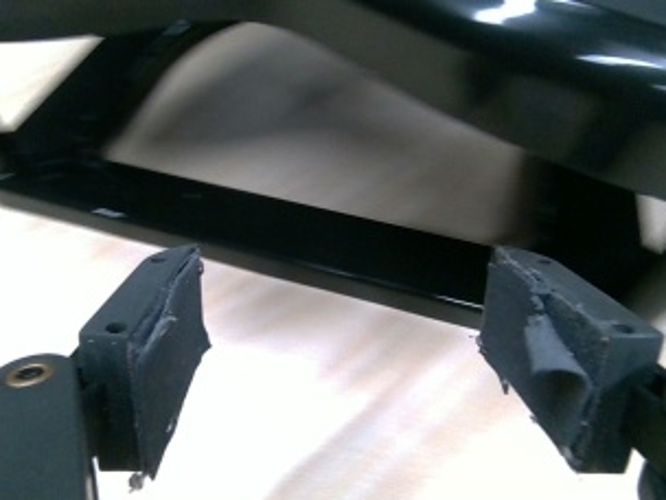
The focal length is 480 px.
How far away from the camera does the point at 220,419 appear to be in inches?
5.95

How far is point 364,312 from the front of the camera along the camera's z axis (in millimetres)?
175

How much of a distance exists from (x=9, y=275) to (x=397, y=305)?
15.1cm

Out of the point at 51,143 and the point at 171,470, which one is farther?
the point at 51,143

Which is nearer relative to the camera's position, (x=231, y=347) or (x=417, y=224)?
(x=231, y=347)

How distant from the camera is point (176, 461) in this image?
143mm

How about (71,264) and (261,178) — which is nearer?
(71,264)

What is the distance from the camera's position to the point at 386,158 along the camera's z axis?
0.220 m

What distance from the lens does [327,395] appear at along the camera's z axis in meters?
0.157

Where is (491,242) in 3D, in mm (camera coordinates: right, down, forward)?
(63, -3, 195)

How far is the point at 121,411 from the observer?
0.209 feet

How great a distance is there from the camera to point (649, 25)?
8.3 cm

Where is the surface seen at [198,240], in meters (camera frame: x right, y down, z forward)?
(-0.052, -0.004, 0.181)

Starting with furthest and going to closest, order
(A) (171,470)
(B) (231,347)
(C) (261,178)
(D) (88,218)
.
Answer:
(C) (261,178) > (D) (88,218) > (B) (231,347) > (A) (171,470)

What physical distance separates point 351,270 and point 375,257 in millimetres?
11

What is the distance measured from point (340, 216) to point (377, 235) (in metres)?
0.017

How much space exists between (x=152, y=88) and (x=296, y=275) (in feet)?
0.433

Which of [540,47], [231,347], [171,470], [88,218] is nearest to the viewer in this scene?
[540,47]

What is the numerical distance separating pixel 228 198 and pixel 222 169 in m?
0.026

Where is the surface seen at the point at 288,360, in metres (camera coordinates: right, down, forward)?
(-0.016, 0.038, 0.163)

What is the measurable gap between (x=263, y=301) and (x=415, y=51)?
0.112 metres

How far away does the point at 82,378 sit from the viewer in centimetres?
6.3

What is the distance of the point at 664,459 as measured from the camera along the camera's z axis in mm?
66
